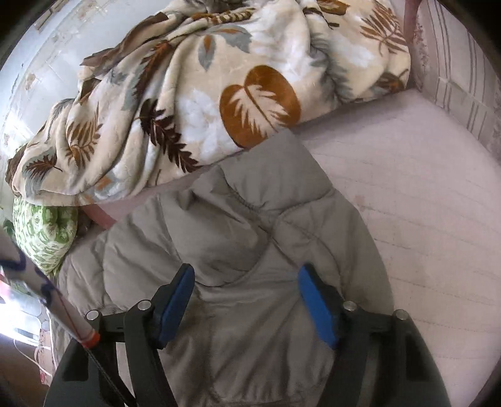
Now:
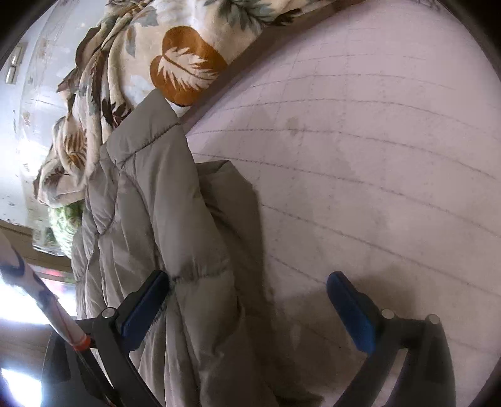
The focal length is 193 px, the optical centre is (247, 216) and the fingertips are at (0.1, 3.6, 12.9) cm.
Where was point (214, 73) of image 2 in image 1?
[284, 127]
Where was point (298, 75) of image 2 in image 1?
[358, 158]
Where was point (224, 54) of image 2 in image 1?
[303, 115]
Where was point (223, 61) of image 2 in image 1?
[297, 120]
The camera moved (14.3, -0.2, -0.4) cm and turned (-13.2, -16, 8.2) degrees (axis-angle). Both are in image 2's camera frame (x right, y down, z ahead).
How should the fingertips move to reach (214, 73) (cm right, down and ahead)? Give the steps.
Same point in image 1: (284, 127)
Lens distortion: too large to triangulate
Estimated depth ≈ 21.0 cm
Right of the camera ≈ -4.7 cm
Down from the camera ≈ -19.8 cm
From the fingertips = (right, down, depth) - fingertips = (-4.7, -19.8, 21.0) - (0.1, 3.6, 12.9) = (-4.8, -23.4, 8.1) cm
If I closed now, would that point be between the fingertips? no
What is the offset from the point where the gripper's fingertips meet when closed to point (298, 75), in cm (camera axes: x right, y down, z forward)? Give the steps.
Same point in image 1: (358, 158)
Lens distortion: too large to triangulate
Estimated depth ≈ 16.1 cm
Right of the camera ≈ 5.5 cm
Down from the camera ≈ -15.1 cm
From the fingertips = (right, down, depth) - fingertips = (5.5, -15.1, 16.1) - (0.1, 3.6, 12.9) = (5.4, -18.7, 3.2) cm
If I closed now, would that point be between the fingertips? no
